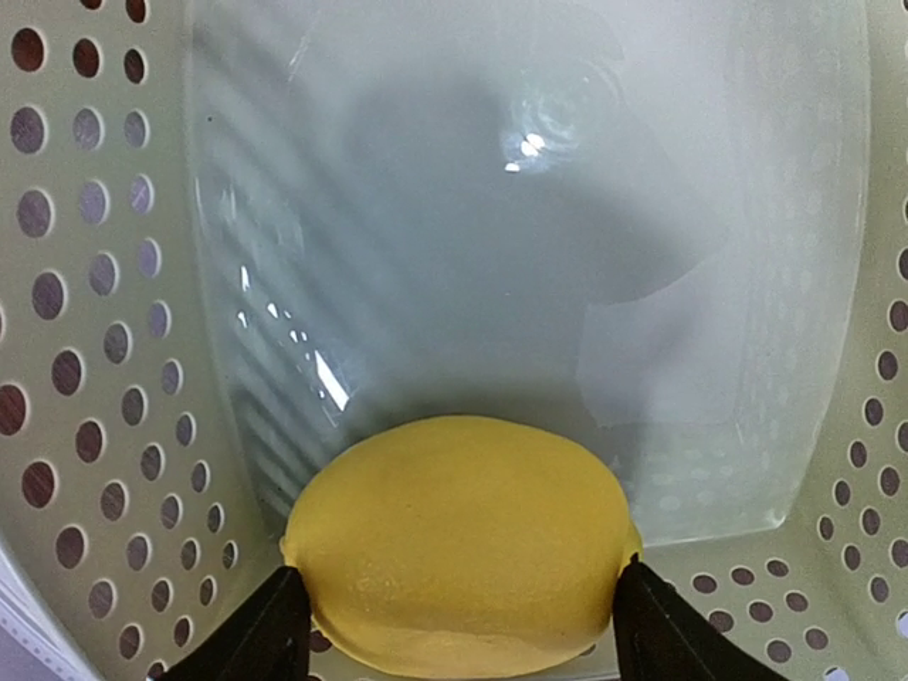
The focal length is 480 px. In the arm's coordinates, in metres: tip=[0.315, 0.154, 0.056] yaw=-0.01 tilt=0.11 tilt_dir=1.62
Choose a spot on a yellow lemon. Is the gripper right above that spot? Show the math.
Yellow lemon: pixel (461, 546)
Spot straight below the gripper: (469, 595)
Error right in the image ~ -0.001 m
Error up in the image ~ 0.016 m
Image right, in the arm's axes = (cos(yaw), sin(yaw)) = (cos(-0.01), sin(-0.01)) = (1.000, -0.010)
Image up, in the arm's axes = (-sin(yaw), cos(yaw)) = (0.010, 1.000)
Move = error right * image right + error up * image up = -0.001 * (1.000, -0.010) + 0.016 * (0.010, 1.000) = (-0.001, 0.016) m
New position = tip + move = (0.315, 0.154) + (-0.001, 0.016) = (0.314, 0.170) m
Length of the move = sqrt((-0.001)**2 + 0.016**2) = 0.016 m
Lined up (within 0.02 m)? 0.016 < 0.02, so yes
